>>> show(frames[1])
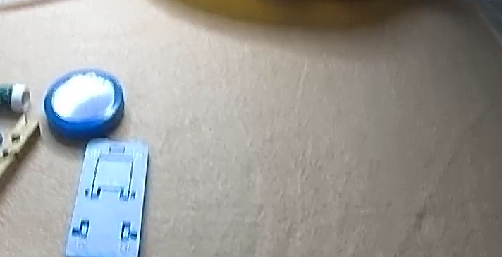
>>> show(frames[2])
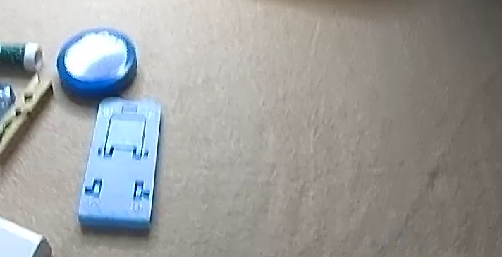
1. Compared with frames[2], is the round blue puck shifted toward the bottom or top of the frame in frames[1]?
bottom
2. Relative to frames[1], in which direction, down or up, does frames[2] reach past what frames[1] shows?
down
